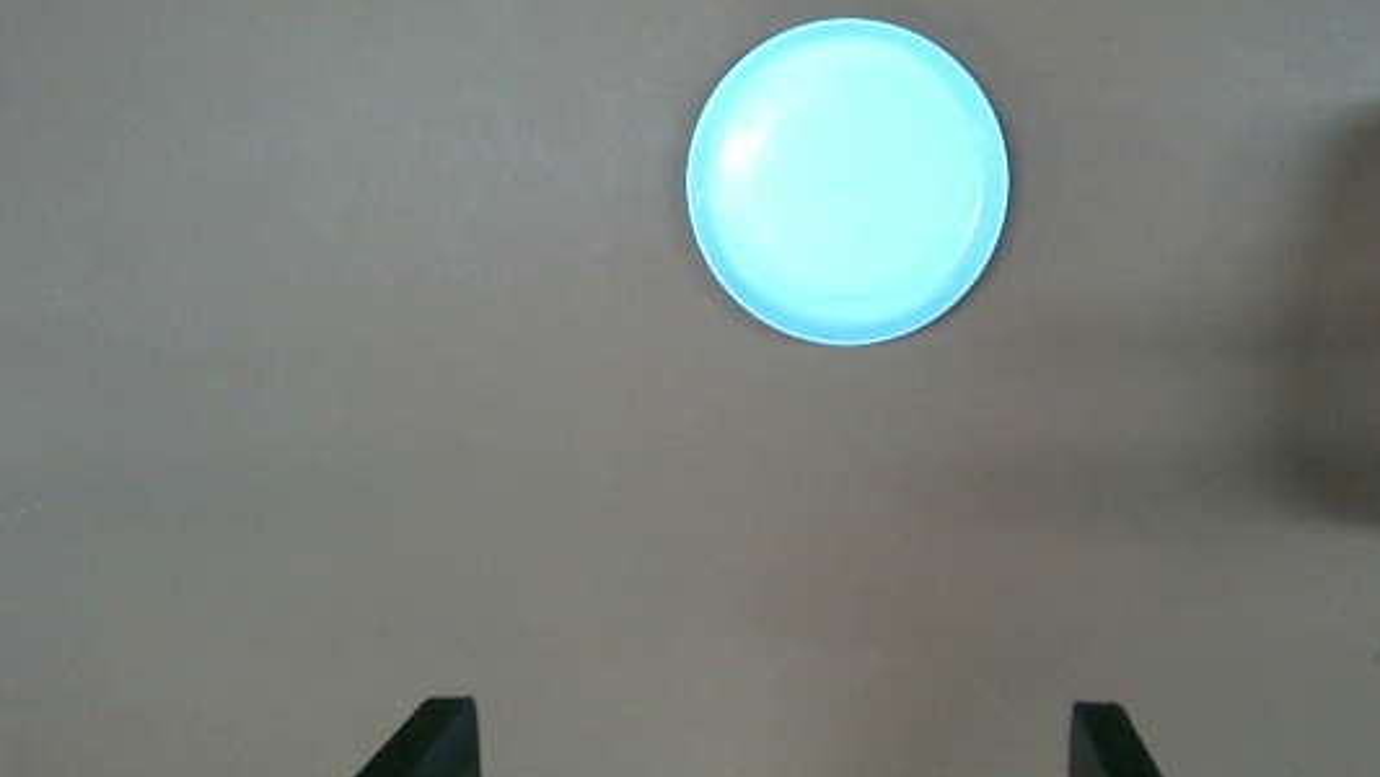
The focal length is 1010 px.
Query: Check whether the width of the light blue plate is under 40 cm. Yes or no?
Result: yes
